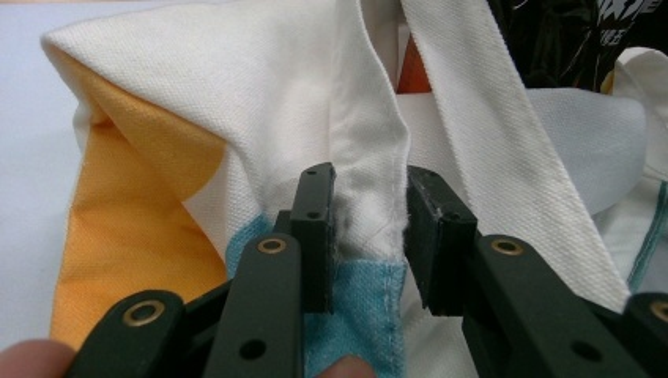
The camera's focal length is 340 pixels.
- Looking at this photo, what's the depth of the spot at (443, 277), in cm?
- 7.8 cm
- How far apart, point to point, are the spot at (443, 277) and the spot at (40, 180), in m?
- 0.165 m
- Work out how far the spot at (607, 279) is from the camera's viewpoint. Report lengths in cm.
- 8.0 cm
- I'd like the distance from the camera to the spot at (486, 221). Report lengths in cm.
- 9.6 cm
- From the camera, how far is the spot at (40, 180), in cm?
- 14.4 cm
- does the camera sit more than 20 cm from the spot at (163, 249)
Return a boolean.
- false
